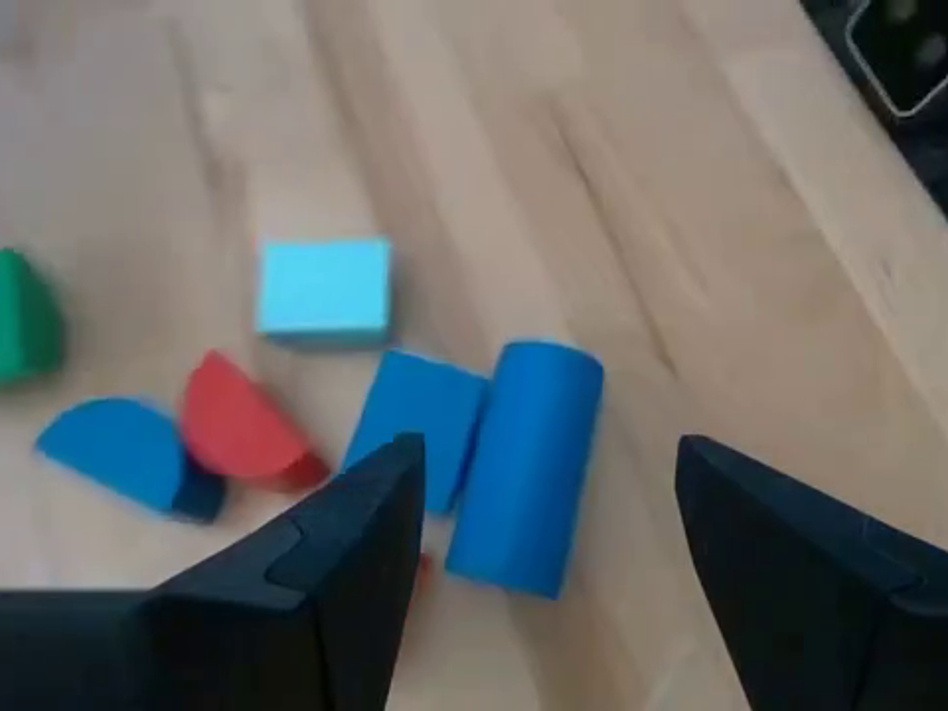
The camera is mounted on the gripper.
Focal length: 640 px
Prompt: If my eyes are on the blue cylinder at (524, 480) and I'm where the camera is, should I glance right or left to spot the cyan block at (322, 295)?
Response: left

Prompt: After mirroring the image top-to-bottom, which would appear higher, the blue cylinder at (524, 480) or the cyan block at (322, 295)?
Response: the blue cylinder

Prompt: If the photo were cut vertically halfway between the cyan block at (322, 295) and the blue cylinder at (524, 480), would the blue cylinder at (524, 480) be on the left or right piece?
Response: right

